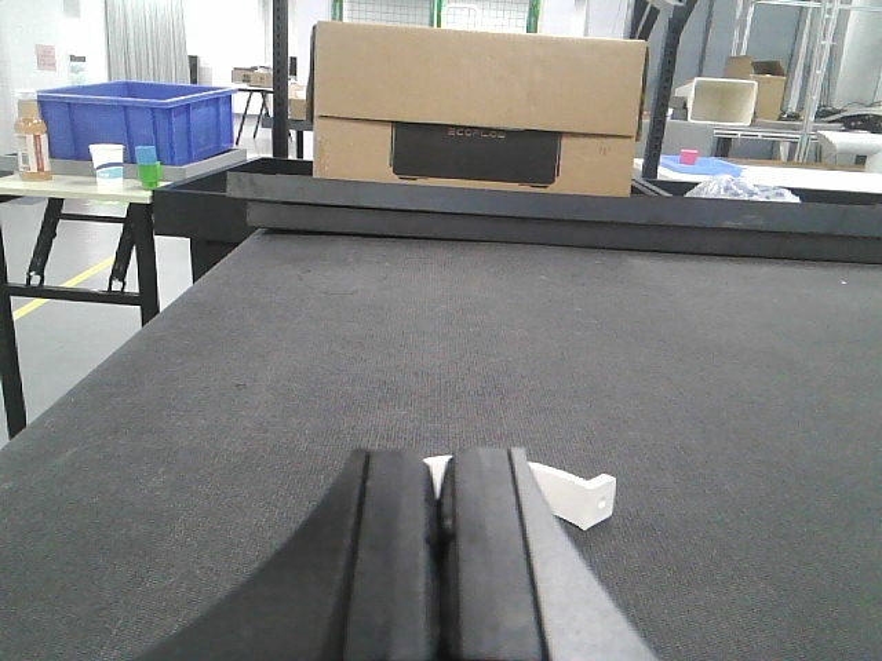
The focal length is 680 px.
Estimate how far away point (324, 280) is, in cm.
77.6
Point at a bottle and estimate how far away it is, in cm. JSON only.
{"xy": [31, 138], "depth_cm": 133.2}
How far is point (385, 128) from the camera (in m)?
0.942
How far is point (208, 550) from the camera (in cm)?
34.4
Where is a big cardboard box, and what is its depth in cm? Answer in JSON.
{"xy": [476, 112], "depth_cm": 93.7}
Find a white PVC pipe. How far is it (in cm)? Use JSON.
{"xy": [572, 493], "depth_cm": 37.1}
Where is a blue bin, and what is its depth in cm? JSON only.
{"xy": [135, 116], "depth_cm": 141.3}
